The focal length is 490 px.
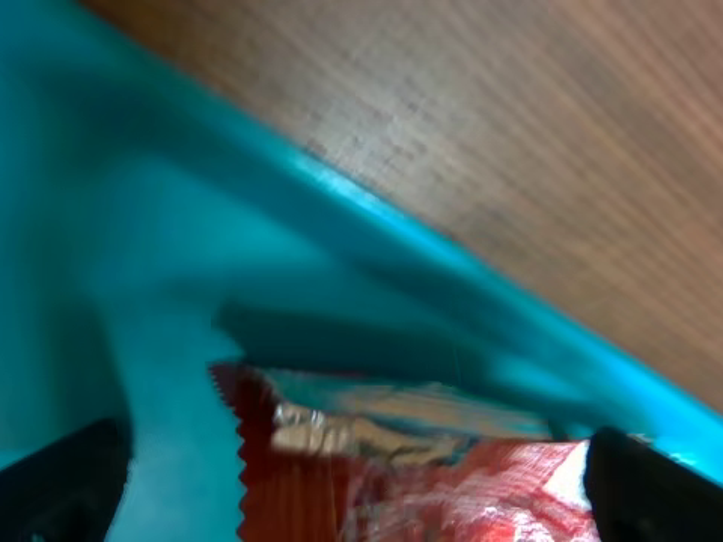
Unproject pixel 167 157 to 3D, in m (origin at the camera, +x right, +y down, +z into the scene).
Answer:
(-0.033, -0.019, 0.082)

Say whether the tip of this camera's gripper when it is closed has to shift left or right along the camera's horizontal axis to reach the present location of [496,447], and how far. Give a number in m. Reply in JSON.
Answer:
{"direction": "right", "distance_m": 0.029}

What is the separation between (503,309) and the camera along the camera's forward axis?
0.346 ft

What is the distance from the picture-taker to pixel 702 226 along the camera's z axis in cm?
12.7

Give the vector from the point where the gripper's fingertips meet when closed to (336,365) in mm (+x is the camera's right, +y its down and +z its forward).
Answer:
(-4, -14, 10)

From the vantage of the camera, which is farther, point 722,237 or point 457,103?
point 722,237

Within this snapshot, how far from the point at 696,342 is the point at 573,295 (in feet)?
0.161

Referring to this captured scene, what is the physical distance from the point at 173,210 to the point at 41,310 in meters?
0.029

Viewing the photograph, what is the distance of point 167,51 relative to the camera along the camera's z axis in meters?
0.082

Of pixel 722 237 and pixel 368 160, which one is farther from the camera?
pixel 722 237

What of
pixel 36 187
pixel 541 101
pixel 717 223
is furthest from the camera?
pixel 717 223

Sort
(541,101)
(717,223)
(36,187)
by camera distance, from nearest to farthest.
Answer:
(36,187), (541,101), (717,223)

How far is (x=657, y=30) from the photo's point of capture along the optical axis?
10.6 cm

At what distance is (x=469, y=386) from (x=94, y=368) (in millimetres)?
80

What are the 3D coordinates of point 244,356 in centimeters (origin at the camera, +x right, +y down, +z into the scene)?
(-2.4, 1.7, 9.9)

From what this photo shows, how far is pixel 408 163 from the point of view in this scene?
3.92 inches

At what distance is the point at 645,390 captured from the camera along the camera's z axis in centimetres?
12.4

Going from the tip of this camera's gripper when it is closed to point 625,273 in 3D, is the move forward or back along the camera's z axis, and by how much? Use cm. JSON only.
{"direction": "forward", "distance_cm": 2.9}

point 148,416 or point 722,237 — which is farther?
point 722,237

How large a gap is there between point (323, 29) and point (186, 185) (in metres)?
0.037

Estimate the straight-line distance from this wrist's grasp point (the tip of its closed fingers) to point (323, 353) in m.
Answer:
0.020

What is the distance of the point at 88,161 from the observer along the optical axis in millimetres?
80

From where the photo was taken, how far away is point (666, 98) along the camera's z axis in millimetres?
112

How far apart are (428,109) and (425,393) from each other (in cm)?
6.0

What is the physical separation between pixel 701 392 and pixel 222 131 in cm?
15.3

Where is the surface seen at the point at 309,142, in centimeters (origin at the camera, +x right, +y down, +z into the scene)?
(-1.0, -2.4, 9.3)

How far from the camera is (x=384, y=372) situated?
10.9 centimetres
